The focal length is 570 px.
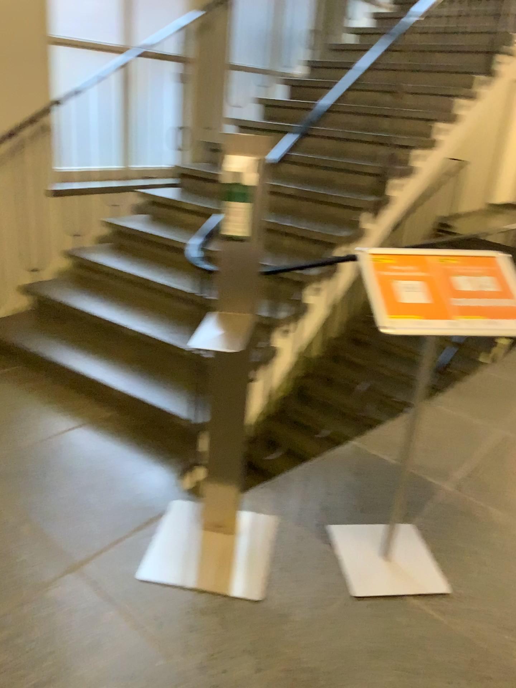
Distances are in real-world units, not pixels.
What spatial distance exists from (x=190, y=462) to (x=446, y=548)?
1007mm

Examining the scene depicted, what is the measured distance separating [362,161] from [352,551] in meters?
2.69

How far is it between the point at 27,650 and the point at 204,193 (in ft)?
10.2

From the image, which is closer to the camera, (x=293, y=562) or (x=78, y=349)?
(x=293, y=562)

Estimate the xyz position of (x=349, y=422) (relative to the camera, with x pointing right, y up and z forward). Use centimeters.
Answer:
(44, -41, 271)

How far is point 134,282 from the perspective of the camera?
11.1ft

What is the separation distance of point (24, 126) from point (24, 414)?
187 cm

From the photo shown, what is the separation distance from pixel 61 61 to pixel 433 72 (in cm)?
248

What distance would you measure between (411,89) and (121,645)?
12.7 ft

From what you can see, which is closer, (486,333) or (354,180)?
(486,333)

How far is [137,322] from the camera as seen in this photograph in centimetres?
292

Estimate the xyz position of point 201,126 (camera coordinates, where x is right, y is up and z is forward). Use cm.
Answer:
(-46, 175, 473)

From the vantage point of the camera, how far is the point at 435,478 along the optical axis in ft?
8.07

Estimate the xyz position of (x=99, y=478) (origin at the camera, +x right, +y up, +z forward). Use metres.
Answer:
(-0.63, -0.57, 2.27)

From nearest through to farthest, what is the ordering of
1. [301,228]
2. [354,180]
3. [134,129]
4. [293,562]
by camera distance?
[293,562], [301,228], [354,180], [134,129]

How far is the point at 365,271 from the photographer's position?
160 cm

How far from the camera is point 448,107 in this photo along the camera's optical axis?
158 inches

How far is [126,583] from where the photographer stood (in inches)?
70.4

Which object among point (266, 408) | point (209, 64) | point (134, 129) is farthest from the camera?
point (209, 64)

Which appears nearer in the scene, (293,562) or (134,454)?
(293,562)

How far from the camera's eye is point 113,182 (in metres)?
3.91

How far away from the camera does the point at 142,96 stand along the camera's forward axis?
12.7 ft

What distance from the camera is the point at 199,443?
212cm
